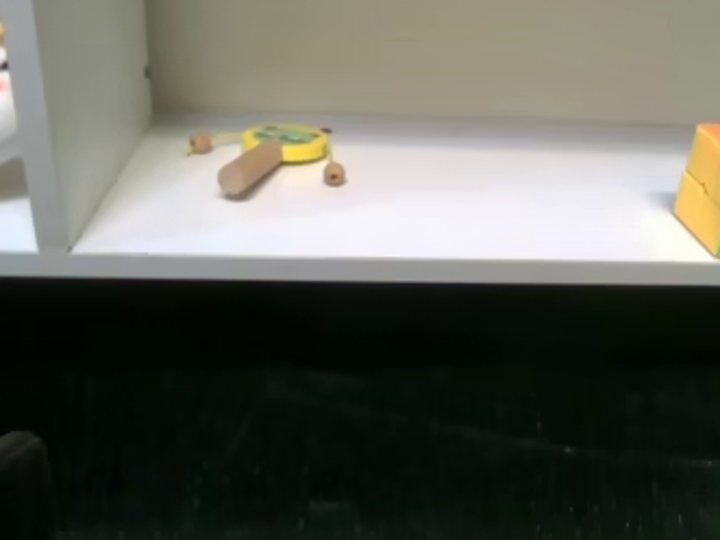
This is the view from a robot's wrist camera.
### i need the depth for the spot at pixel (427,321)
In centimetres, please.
44.4 centimetres

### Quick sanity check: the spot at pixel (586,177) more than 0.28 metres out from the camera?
yes

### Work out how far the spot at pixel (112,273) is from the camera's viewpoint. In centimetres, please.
31.3 centimetres

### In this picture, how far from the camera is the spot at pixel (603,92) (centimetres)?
47.2 centimetres

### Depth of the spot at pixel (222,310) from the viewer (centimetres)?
44.8 centimetres

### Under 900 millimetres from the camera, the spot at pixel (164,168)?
yes

